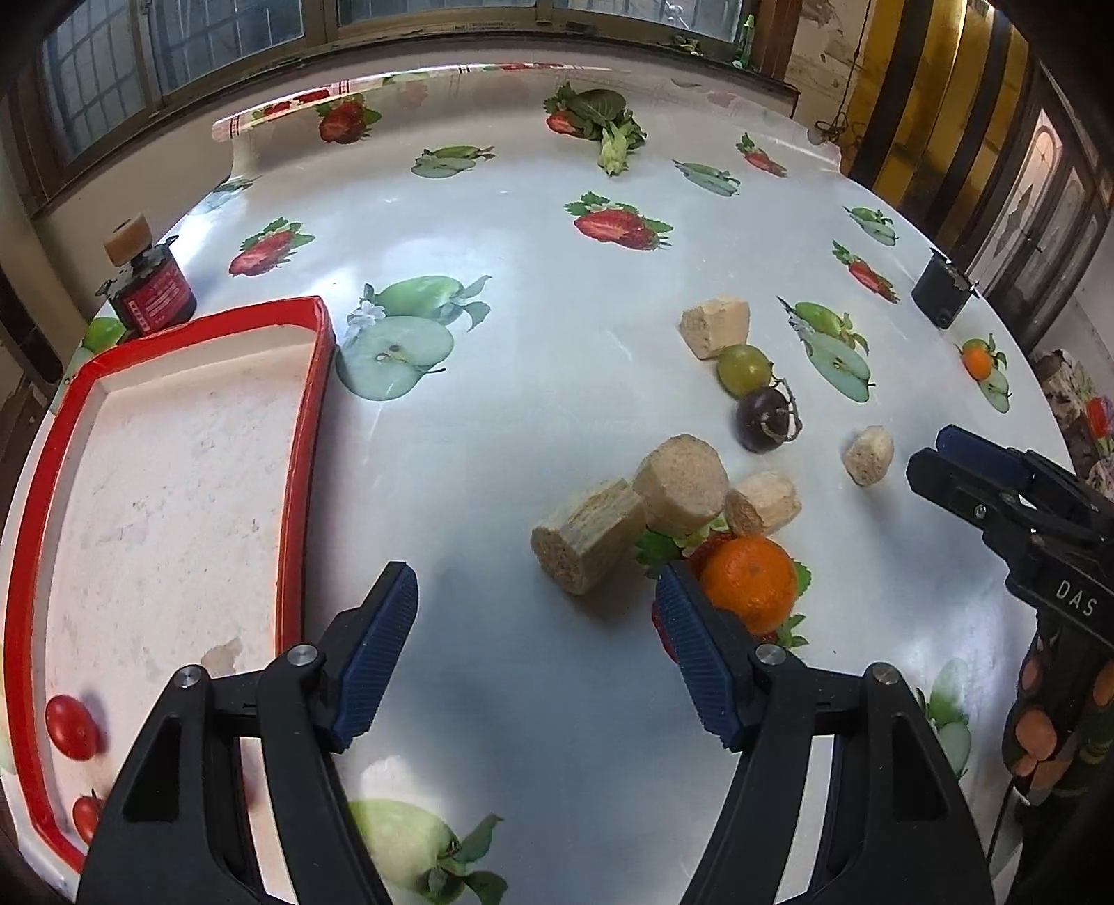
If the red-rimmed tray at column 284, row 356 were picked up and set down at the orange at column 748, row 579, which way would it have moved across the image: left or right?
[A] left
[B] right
[B] right
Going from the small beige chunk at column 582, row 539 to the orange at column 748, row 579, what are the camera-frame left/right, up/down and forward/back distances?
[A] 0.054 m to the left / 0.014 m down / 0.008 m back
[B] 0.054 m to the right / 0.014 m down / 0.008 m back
[B] 0.054 m to the right / 0.014 m down / 0.008 m back
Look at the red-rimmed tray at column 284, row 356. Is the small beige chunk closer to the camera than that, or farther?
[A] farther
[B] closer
[B] closer
